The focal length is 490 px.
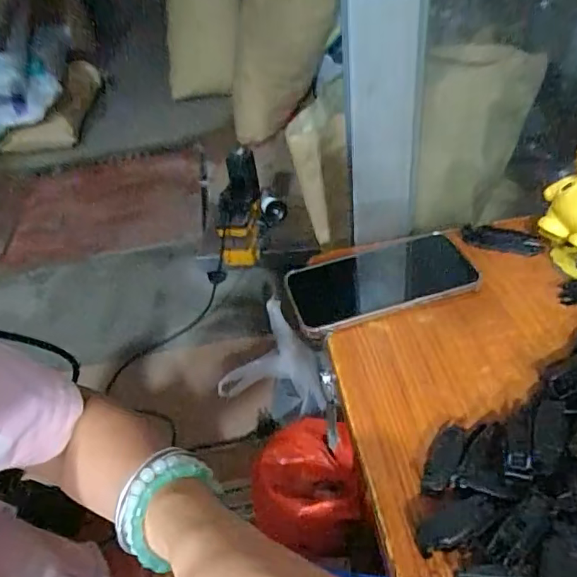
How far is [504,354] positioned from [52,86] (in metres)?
2.052

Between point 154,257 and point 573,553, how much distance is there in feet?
4.630

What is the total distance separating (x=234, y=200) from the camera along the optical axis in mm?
1302

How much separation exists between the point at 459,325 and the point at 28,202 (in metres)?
1.646

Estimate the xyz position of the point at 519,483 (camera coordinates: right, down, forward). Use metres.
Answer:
(0.137, 0.115, 0.289)

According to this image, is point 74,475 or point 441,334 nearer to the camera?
point 74,475

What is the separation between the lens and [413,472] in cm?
32.6

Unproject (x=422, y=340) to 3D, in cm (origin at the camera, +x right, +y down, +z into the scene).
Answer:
(11.1, 4.3, 40.6)

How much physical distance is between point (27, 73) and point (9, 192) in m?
0.477

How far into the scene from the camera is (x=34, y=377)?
30.7 cm

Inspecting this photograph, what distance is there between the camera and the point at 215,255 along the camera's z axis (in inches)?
54.83

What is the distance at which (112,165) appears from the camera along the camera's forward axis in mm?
1990

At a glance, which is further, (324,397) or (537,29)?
(324,397)

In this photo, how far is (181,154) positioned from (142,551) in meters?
1.833

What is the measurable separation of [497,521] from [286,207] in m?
0.974

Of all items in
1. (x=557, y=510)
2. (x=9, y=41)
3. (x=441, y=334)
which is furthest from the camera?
(x=9, y=41)

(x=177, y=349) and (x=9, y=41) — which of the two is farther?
(x=9, y=41)

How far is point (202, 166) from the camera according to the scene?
1.875 metres

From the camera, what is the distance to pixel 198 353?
1.232 meters

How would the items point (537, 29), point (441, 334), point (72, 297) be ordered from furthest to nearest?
point (72, 297) → point (537, 29) → point (441, 334)

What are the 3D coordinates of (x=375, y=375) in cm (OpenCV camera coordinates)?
(6.9, 6.9, 38.7)

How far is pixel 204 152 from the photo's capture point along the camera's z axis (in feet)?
6.171

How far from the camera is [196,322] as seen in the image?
1341 millimetres
